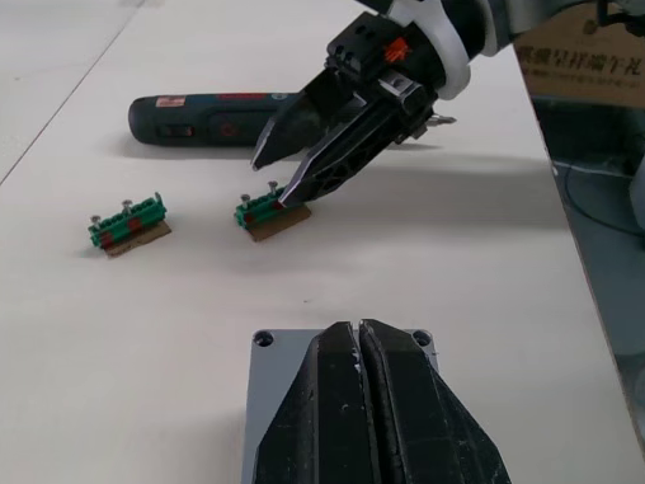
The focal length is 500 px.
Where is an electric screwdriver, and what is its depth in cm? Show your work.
Position in the image: (213, 118)
Endpoints: (213, 94), (213, 146)
Size in the image = 146 - 94 = 52 px
Physical size ≈ 3.6 cm
Distance from the camera = focal length · physical size / size in the image = 500 · 3.6 / 52 = 34.6 cm
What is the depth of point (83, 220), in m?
0.332
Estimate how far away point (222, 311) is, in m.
0.281
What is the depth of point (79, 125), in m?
0.406
